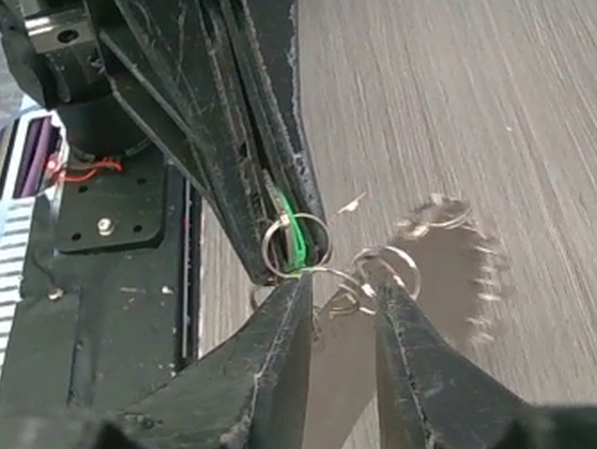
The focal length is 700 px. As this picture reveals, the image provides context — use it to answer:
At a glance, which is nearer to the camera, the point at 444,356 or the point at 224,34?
the point at 444,356

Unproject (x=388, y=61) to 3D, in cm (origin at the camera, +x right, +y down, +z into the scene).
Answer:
(7.0, -12.6, 53.7)

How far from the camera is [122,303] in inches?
17.19

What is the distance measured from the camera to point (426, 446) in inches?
2.56

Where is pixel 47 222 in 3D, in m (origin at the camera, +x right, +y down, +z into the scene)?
(-0.166, -0.001, 0.479)

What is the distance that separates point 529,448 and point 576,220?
42.2cm

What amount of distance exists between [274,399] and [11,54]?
14.75 inches

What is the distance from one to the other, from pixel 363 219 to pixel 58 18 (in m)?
0.214

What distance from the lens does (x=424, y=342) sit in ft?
0.346

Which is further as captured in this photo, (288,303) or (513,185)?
(513,185)

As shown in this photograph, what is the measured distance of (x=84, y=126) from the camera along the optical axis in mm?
467

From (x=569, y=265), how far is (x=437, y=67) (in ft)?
0.635

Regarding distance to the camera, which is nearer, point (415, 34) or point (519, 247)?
point (519, 247)

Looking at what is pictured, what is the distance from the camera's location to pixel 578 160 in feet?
1.496

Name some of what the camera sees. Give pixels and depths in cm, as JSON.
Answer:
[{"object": "green key", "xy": [294, 235], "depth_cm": 17.8}]

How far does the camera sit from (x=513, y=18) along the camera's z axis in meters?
0.549

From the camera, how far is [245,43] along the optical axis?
0.164 metres

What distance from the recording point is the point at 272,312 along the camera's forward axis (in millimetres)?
122
